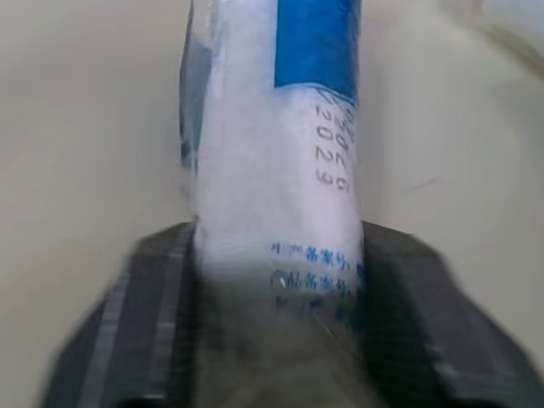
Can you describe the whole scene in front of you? A white, roll-shaped item in a clear-looking wrapper with a blue patch, printed digits and blue Chinese characters sits between your two dark gripper fingers. Behind it is a plain pale surface, and a blurry, light-coloured object is partly visible in the top right corner. The image is soft and somewhat blurred, especially near the fingers.
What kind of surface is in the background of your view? A plain, pale beige or off-white surface.
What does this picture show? Your dark gripper fingers are on either side of a white and blue wrapped item with printed Chinese text, above a pale surface.
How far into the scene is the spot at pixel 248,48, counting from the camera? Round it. The z-distance from the camera to the spot at pixel 248,48 is 10 centimeters.
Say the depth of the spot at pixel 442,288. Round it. In this image, the depth of the spot at pixel 442,288 is roughly 7 centimeters.
